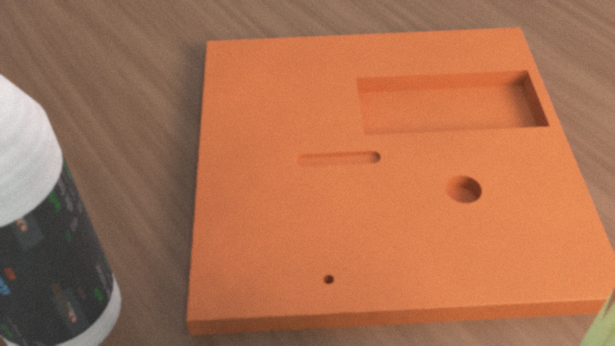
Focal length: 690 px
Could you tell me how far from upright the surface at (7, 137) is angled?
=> approximately 22 degrees
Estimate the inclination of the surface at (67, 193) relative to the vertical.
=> approximately 0 degrees
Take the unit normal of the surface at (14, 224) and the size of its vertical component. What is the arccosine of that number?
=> approximately 89 degrees
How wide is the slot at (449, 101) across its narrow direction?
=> approximately 2 in
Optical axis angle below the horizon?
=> approximately 49 degrees
